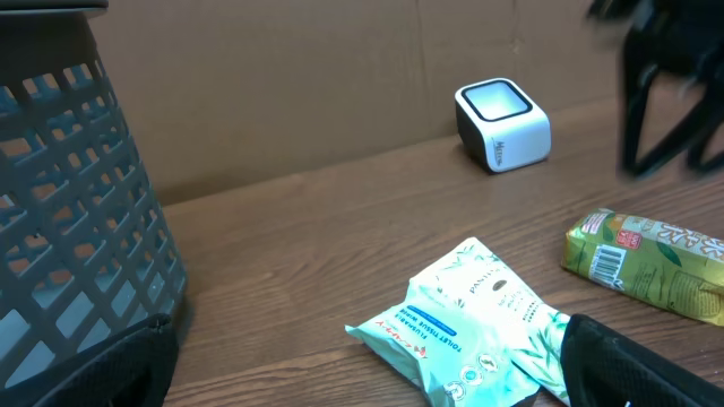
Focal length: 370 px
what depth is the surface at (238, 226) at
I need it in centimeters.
It's about 51.3 cm away.
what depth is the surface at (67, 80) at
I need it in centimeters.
It's about 23.2 cm away.
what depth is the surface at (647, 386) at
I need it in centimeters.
It's about 6.2 cm away.
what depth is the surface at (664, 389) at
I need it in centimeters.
It's about 6.0 cm away.
